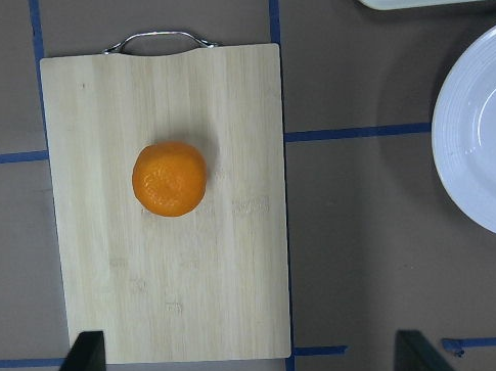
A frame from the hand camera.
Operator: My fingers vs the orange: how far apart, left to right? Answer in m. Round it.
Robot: Left: 0.05 m.
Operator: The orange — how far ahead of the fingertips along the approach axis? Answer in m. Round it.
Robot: 0.27 m.
